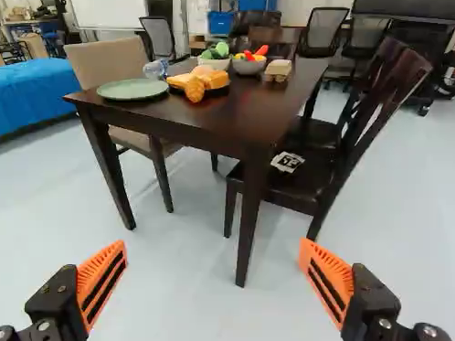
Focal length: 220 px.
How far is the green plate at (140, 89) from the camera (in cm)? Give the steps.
True size ≈ 25.6 cm
Edges: (97, 89), (167, 89)
Apparent size = 167 − 97 = 70 px
Distance = focal length × true size ÷ apparent size = 220 × 25.6 ÷ 70 = 80.5 cm
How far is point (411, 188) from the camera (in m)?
1.47
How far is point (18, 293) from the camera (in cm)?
95.8
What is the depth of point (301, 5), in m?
3.39
